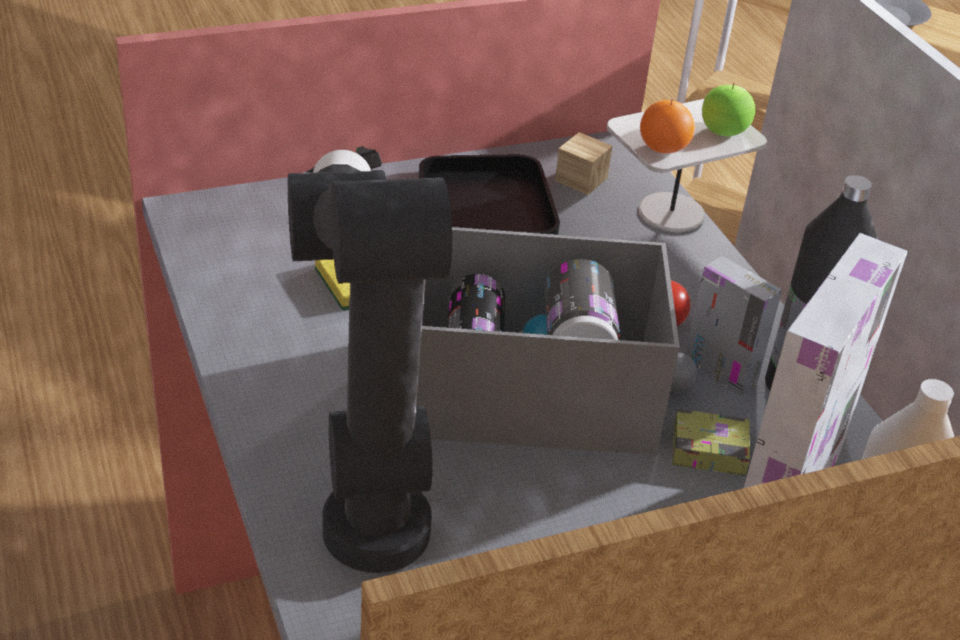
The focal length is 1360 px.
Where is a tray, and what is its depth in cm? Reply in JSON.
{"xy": [496, 192], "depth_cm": 204.5}
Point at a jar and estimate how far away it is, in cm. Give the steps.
Position in the image: (581, 301)
Edges: (545, 299), (614, 299)
Span in pixels = 614 − 545 = 69 px
Physical span ≈ 8.2 cm
Depth = focal length × physical span ÷ span in pixels = 1360 × 8.2 ÷ 69 = 161.6 cm
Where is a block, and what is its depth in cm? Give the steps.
Position in the image: (583, 163)
Edges: (573, 188), (593, 138)
Span in pixels = √((593 − 573)² + (188 − 138)²) = 54 px
Physical span ≈ 8.2 cm
Depth = focal length × physical span ÷ span in pixels = 1360 × 8.2 ÷ 54 = 206.5 cm
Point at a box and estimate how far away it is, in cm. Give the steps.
Position in the image: (732, 324)
Edges: (694, 316), (769, 336)
Span in pixels = √((769 − 694)² + (336 − 316)²) = 78 px
Physical span ≈ 9.8 cm
Depth = focal length × physical span ÷ span in pixels = 1360 × 9.8 ÷ 78 = 170.9 cm
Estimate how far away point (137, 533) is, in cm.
263.5
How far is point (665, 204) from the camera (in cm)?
204.4
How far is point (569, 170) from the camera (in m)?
2.058
